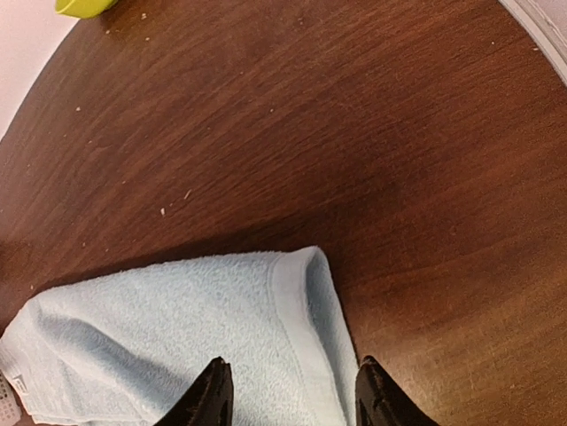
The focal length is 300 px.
**Find the difference in distance from the camera, the spot at x=254, y=103 versus the spot at x=384, y=383. Tell me briefly.**
The spot at x=254, y=103 is 3.7 in farther back.

**Judging by depth only, is the spot at x=34, y=230 nearer to the viewer than the spot at x=162, y=239? Answer yes or no.**
no

**What's the depth to the spot at x=95, y=59? Tell me briefly.**
Roughly 9.3 in from the viewpoint.

**In this photo, does the spot at x=244, y=275 lie less than 3.7 in from the point the shot was taken from? Answer yes or no.**
no

**Tell me the distance between the camera and the spot at x=523, y=134. Tell me briefly.**
Estimated at 4.5 in.

**Straight-line distance, the spot at x=384, y=383 to the spot at x=162, y=239? Tell me briefly.**
It's about 6.3 in.

